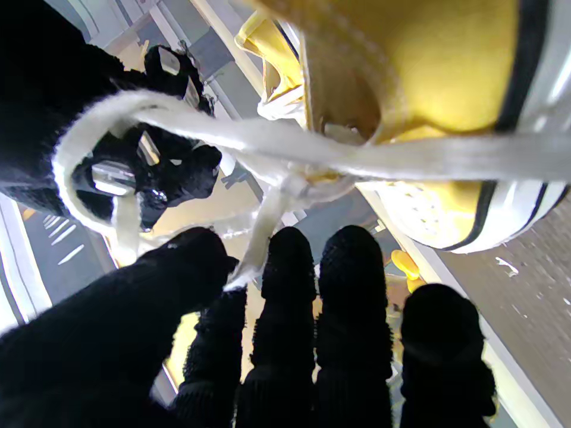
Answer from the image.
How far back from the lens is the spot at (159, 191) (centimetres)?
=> 13.3 centimetres
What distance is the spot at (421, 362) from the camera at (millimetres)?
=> 82 millimetres
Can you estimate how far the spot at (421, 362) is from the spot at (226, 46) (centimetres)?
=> 75.1 centimetres
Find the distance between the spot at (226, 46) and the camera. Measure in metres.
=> 0.702 metres
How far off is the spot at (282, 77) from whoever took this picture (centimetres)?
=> 32.1 centimetres
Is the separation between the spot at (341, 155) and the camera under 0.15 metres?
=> Yes
